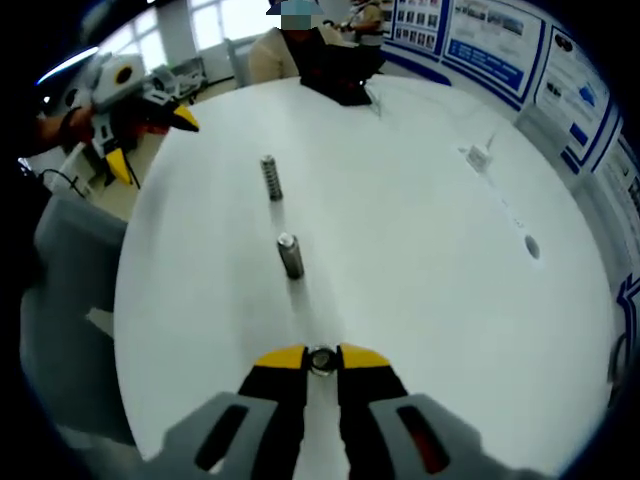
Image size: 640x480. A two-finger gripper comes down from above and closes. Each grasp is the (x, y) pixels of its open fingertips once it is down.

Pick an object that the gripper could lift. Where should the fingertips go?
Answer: [[292, 289], [294, 234]]

